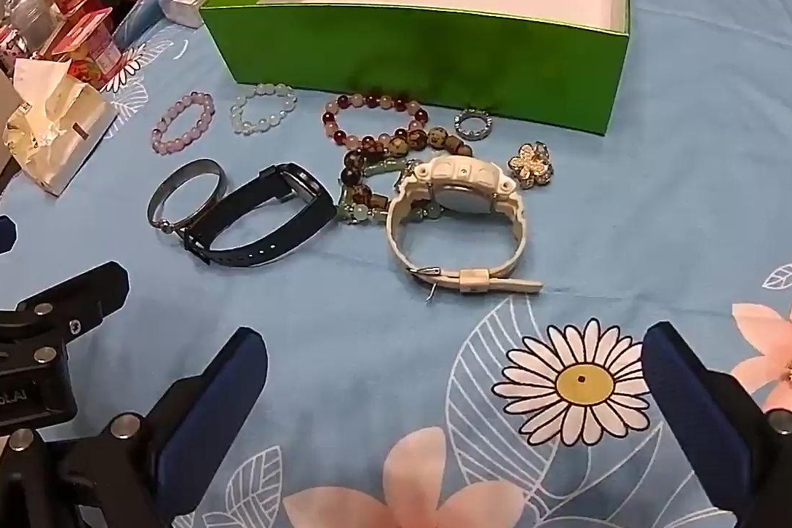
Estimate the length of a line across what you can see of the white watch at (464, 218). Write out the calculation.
Real size ≈ 6.0 cm
Endpoints: (464, 156), (464, 292)
Size in pixels = 292 − 156 = 136 px
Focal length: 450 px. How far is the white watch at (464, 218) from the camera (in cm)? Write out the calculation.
Depth = focal length × real size / size in pixels = 450 × 6.0 / 136 = 19.9 cm
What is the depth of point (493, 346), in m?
0.193
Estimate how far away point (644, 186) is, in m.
0.234
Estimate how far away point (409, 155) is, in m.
0.257
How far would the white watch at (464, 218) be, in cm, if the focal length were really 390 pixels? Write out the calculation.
Depth = focal length × real size / size in pixels = 390 × 6.0 / 136 = 17.2 cm
